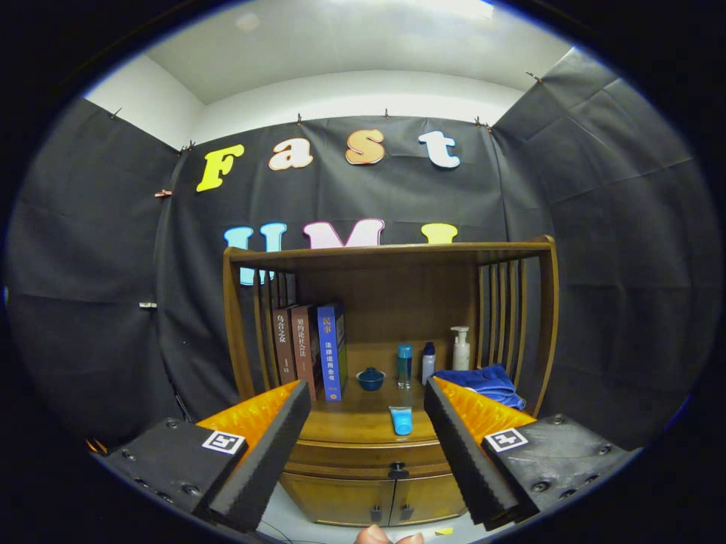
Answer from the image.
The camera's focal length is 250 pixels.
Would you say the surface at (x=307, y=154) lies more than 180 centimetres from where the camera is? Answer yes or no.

no

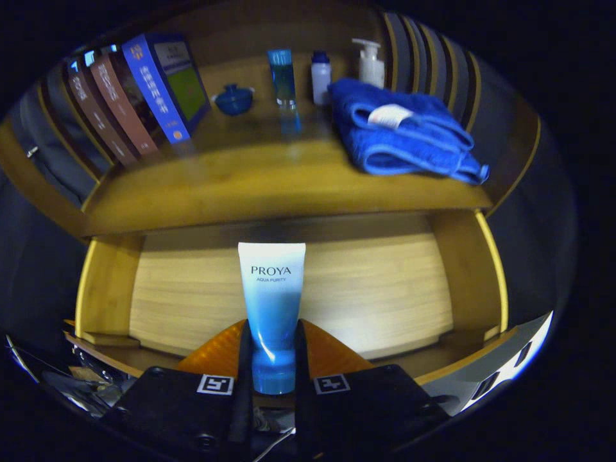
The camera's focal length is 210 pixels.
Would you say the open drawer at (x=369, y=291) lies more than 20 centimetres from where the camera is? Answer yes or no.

yes

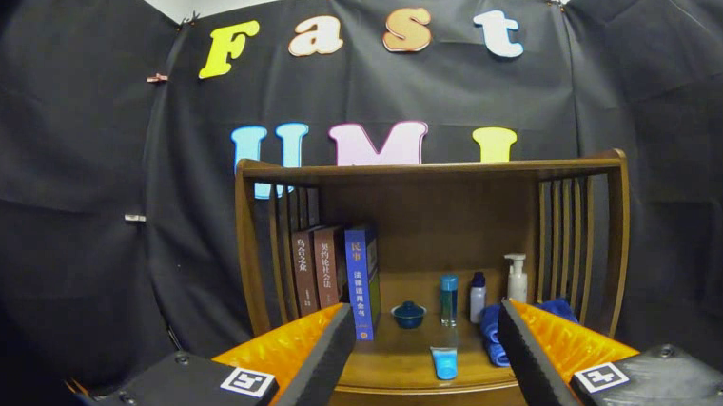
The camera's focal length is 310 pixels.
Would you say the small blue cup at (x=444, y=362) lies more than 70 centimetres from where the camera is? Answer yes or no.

no

